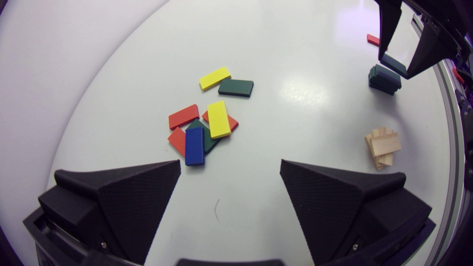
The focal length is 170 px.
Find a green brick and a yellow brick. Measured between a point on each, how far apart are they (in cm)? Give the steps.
Green brick: at (235, 88), depth ≈ 20.4 cm
Yellow brick: at (214, 77), depth ≈ 22.3 cm
Difference in the image plane ≈ 3.3 cm
Depth difference = 22.3 - 20.4 = 1.9 cm
Distance = sqrt(difference in the image plane^2 + depth difference^2) = sqrt(3.3^2 + 1.9^2) = 3.8 cm
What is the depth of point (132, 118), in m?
0.245
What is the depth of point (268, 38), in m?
0.243
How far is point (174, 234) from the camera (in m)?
0.144
